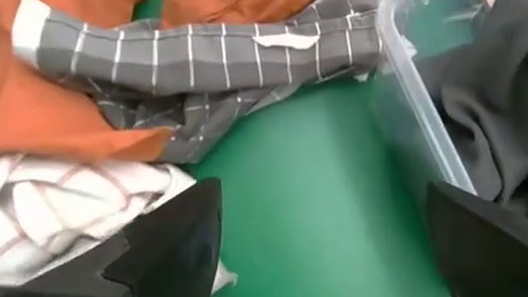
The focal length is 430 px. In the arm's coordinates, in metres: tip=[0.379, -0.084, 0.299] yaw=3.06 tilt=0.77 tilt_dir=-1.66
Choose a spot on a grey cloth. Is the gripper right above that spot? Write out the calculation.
Grey cloth: pixel (189, 76)
Going straight down, the gripper lands at: (290, 277)
Offset right in the picture ≈ -0.090 m
Offset up in the picture ≈ 0.155 m
Picture right, in the arm's axes = (cos(yaw), sin(yaw)) = (cos(3.06), sin(3.06)) = (-0.997, 0.082)
Picture up, in the arm's axes = (-sin(yaw), cos(yaw)) = (-0.082, -0.997)
Move = offset right · picture right + offset up · picture up = -0.090 · (-0.997, 0.082) + 0.155 · (-0.082, -0.997) = (0.077, -0.162) m
Target = tip + move = (0.379, -0.084) + (0.077, -0.162) = (0.456, -0.246) m
Distance to move = √(0.077² + (-0.162)²) = 0.179 m
Lined up (within 0.02 m)? 0.179 ≥ 0.02, so no
